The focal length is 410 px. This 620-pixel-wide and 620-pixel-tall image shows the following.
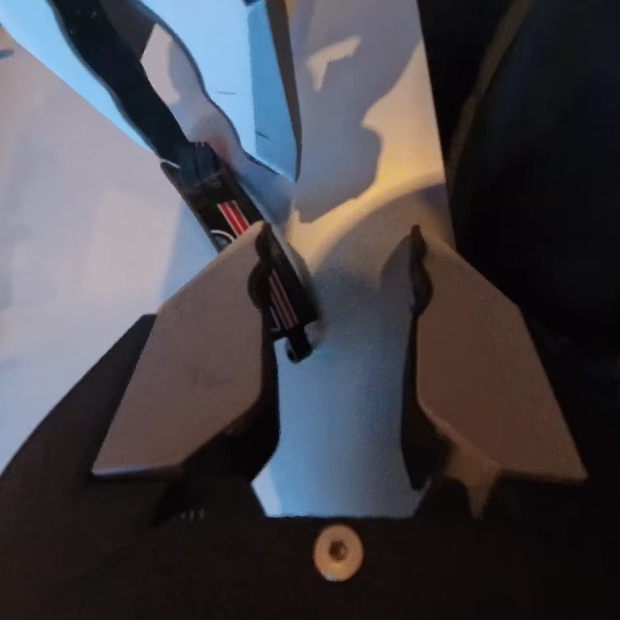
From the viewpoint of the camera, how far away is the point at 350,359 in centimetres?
15.9

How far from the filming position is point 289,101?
10.8 centimetres

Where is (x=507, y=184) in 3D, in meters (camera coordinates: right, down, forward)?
(0.067, -0.043, 0.130)

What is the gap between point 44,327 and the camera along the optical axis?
0.643 feet

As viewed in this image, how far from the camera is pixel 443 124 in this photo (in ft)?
0.590

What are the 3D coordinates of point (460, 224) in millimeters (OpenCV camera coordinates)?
(61, -34, 156)

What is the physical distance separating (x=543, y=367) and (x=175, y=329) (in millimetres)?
75

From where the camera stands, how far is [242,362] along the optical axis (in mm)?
84

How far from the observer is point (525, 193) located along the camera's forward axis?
0.402 feet

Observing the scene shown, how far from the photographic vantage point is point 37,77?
20.1 centimetres

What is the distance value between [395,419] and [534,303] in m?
0.064

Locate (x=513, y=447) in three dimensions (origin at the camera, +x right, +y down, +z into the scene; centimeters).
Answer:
(3.3, 2.2, 6.6)

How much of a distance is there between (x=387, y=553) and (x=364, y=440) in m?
0.107

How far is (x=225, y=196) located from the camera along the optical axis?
156 mm

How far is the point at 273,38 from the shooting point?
8.9 cm
